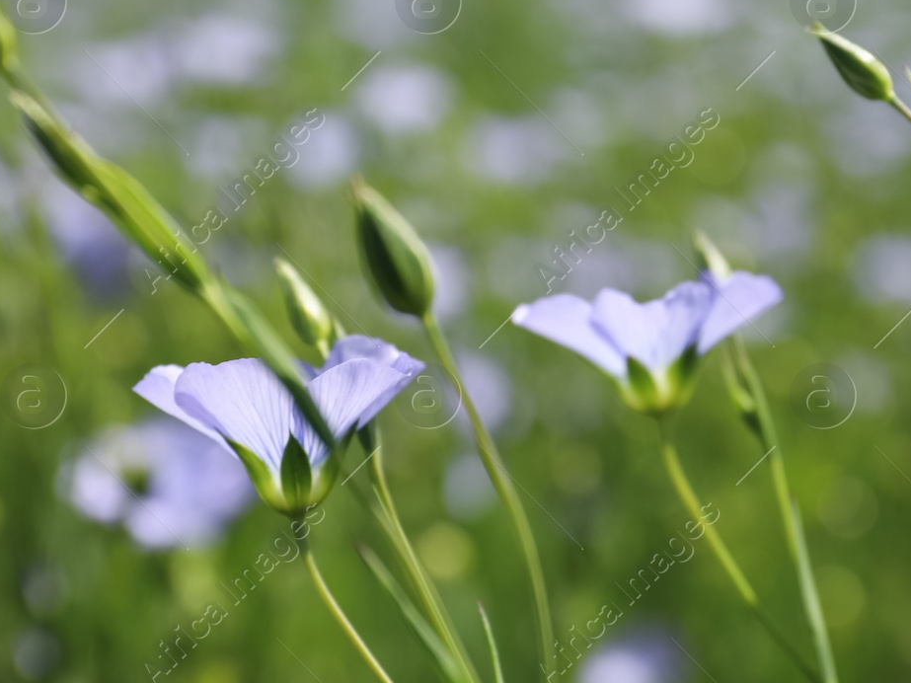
(1) How far does the blurred flower in background at pixel (157, 483) sit from the seed pod at pixel (393, 254) (centimetres)? Tell me briefly.
Solution: It's about 10.2 cm.
(2) How far does pixel (676, 325) sit from pixel (394, 253) (centimetres)? Tell me briefly.
Solution: It's about 2.5 cm.
(3) How far does pixel (97, 555) sit from pixel (689, 570) (centimetres)? Tell me briefly.
Solution: It's about 10.8 cm.
(4) Report the depth value at the seed pod at pixel (393, 254). Report lengths in centimetres. Tell me briefly.
Solution: About 10.6 cm.
(5) How far into the scene is the blurred flower in background at pixel (157, 483), counting from the camera (centimetres)? Tell me briefly.
Solution: Around 19.1 cm.
(6) What's the camera depth reading for pixel (97, 555) (centimetres)? Tell me briefly.
Solution: The camera is 19.3 cm from pixel (97, 555).
